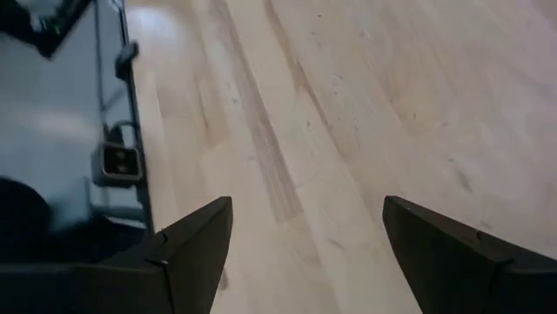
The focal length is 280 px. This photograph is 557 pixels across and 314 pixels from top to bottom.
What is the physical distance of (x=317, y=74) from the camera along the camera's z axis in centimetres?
23.9

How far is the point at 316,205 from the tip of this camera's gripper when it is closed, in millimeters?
112

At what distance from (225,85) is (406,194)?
20.8 cm

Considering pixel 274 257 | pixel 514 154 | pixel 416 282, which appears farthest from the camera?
pixel 274 257

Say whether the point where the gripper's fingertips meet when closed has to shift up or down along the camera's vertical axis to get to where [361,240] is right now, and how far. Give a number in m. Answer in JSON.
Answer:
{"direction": "down", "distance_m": 0.038}

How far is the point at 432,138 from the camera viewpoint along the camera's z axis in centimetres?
18.2

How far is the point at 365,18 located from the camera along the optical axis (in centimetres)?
22.3

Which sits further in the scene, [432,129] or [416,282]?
[432,129]

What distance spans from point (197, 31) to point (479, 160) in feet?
1.068

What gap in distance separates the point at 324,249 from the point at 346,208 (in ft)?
0.113

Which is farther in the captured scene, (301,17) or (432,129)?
(301,17)

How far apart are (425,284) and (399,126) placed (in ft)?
0.440

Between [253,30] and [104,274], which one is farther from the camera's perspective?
[253,30]

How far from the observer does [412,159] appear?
0.186 m

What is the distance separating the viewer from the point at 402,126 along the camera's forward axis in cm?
19.4

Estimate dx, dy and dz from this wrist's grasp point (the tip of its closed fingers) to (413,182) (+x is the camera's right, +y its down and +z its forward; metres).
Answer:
(0.077, -0.003, 0.074)

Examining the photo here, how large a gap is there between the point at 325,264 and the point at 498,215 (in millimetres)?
112

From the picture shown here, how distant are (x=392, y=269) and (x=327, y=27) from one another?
0.196m

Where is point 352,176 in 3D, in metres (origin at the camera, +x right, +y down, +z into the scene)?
(0.053, 0.013, 0.207)

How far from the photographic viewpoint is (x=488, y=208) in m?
0.160

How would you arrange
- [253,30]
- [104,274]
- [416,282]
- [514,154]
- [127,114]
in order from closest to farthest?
[104,274]
[416,282]
[514,154]
[253,30]
[127,114]

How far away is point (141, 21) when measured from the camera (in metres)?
0.431

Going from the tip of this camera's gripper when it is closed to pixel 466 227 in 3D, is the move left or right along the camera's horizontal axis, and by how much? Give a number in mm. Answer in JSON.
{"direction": "right", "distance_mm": 41}

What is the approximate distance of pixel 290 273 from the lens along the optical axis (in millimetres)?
220

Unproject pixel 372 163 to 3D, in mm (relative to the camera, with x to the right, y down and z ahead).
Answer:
(65, 4, 201)

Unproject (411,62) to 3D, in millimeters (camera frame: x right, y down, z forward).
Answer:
(93, -67, 198)

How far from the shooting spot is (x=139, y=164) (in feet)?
1.130
